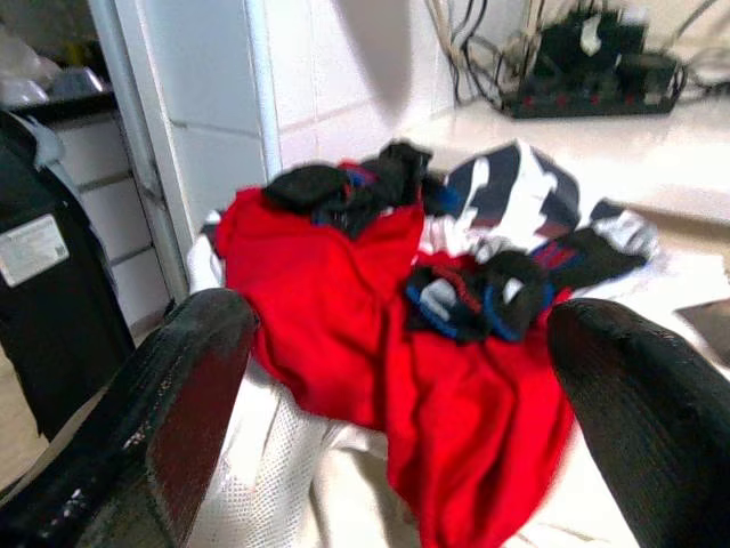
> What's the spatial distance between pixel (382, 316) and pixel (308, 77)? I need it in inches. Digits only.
10.6
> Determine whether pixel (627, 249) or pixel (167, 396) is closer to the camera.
pixel (167, 396)
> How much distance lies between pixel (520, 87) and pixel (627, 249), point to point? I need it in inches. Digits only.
18.4
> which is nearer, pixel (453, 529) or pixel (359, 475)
pixel (453, 529)
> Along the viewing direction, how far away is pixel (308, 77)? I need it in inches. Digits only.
16.7
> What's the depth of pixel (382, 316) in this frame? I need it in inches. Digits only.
10.2
